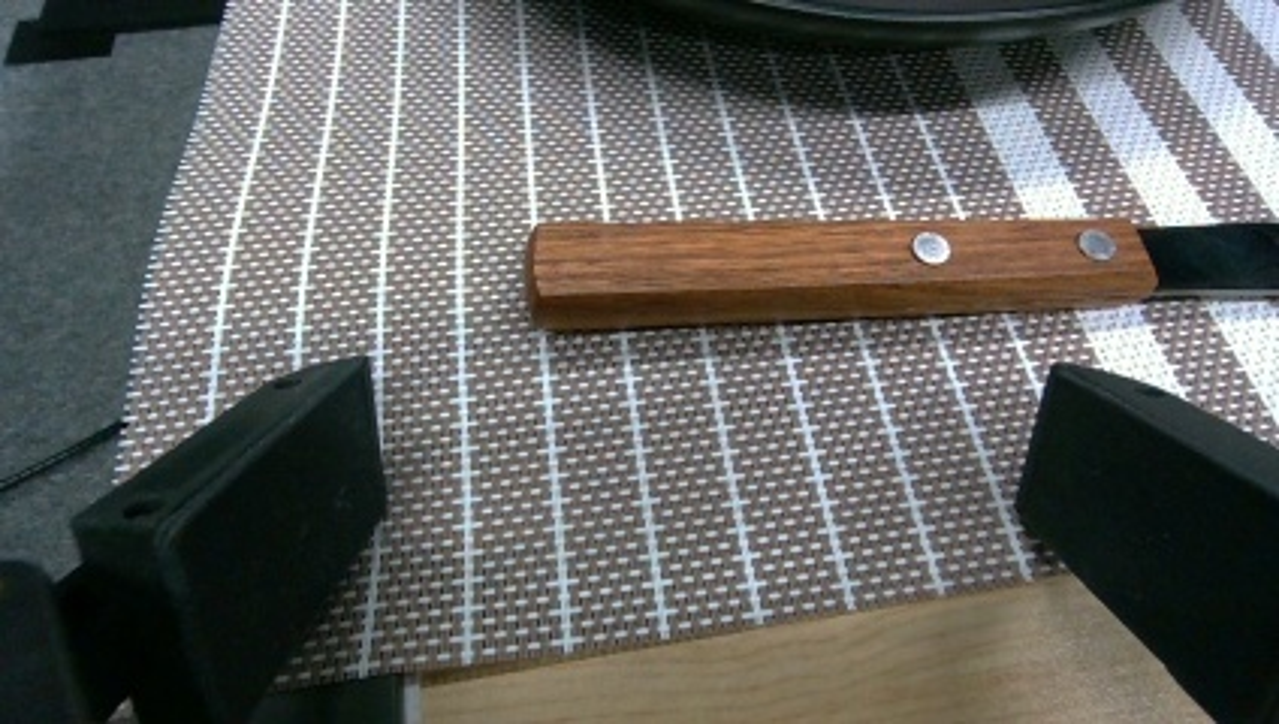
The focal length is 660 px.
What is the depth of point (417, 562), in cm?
9.0
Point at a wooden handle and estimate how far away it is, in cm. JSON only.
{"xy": [704, 273], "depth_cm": 9.7}
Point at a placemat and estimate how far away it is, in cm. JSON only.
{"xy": [668, 484], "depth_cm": 9.6}
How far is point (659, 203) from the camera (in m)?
0.118
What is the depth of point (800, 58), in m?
0.135
